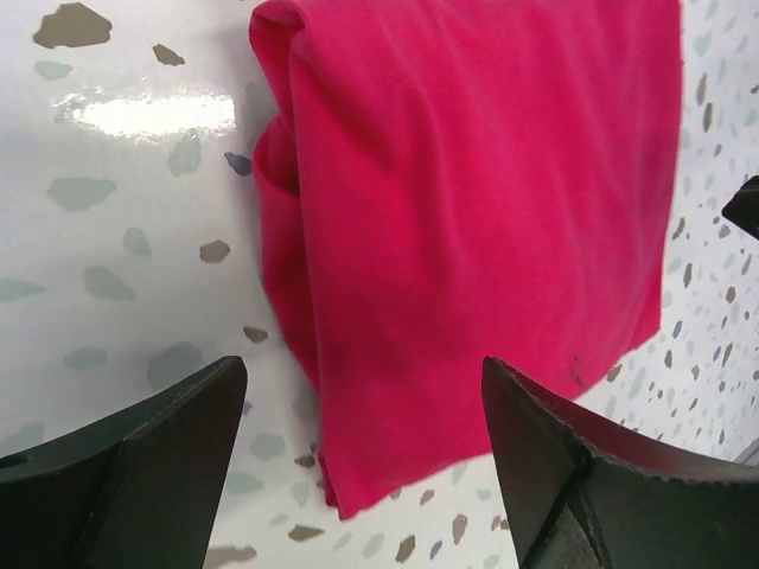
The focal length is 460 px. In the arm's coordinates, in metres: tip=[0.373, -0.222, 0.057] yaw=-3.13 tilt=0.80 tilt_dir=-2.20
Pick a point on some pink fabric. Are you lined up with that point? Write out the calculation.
Pink fabric: at (465, 157)
Where the gripper would land if it went straight down: (330, 343)
Offset right in the image ≈ 0.044 m
Offset up in the image ≈ 0.065 m
Image right, in the arm's axes = (cos(yaw), sin(yaw)) = (cos(-3.13), sin(-3.13)) = (-1.000, -0.012)
Image up, in the arm's axes = (-sin(yaw), cos(yaw)) = (0.012, -1.000)
Move = offset right × image right + offset up × image up = 0.044 × (-1.000, -0.012) + 0.065 × (0.012, -1.000) = (-0.043, -0.066) m
Target = tip + move = (0.373, -0.222) + (-0.043, -0.066) = (0.330, -0.288) m
Length of the move = √((-0.043)² + (-0.066)²) = 0.079 m
Lined up (within 0.02 m)? 0.079 ≥ 0.02, so no
